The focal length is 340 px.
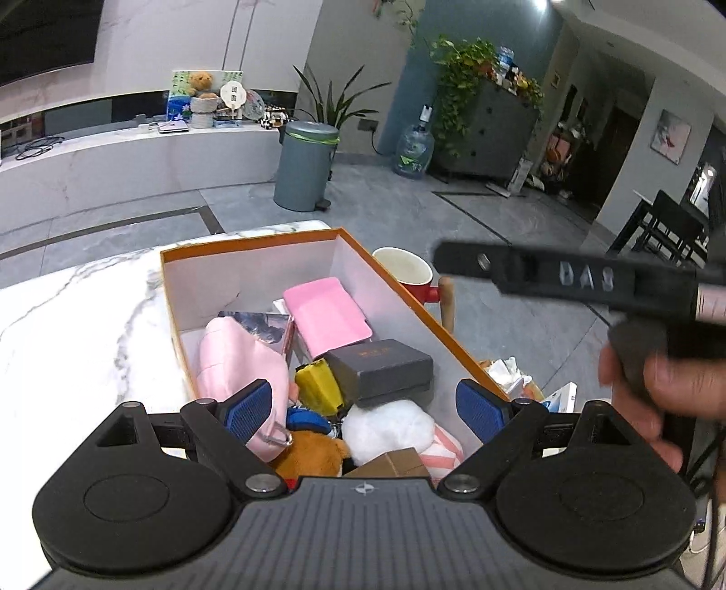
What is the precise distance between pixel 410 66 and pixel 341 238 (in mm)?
2277

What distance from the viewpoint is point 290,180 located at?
1.442m

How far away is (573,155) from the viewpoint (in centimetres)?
390.3

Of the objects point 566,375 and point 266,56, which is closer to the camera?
point 566,375

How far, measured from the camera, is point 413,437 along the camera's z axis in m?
0.260

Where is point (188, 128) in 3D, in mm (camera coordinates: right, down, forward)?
(-843, -843, 1312)

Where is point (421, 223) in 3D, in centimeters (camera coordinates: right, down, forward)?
(31.7, -43.5, 179.5)

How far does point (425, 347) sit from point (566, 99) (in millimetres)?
4873

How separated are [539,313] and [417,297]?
126.1cm

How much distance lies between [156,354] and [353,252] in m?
0.252

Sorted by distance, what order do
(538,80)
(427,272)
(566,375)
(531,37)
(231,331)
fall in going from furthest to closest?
(538,80) > (531,37) > (566,375) > (427,272) > (231,331)

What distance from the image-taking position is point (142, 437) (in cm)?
7.0

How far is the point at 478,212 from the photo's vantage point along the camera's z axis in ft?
7.445

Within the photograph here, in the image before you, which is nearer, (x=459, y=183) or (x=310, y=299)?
(x=310, y=299)

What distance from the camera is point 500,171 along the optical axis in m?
2.940

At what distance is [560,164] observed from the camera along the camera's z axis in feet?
12.895

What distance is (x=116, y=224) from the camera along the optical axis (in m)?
1.110

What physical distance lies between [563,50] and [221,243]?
4537 mm

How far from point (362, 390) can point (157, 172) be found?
155.1 cm

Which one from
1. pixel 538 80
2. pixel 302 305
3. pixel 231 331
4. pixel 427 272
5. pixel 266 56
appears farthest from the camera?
pixel 538 80

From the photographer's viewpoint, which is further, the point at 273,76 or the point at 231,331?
the point at 273,76

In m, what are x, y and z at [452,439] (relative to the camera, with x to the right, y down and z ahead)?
(0.077, 0.117, 0.269)

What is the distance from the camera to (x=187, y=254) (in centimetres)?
29.2
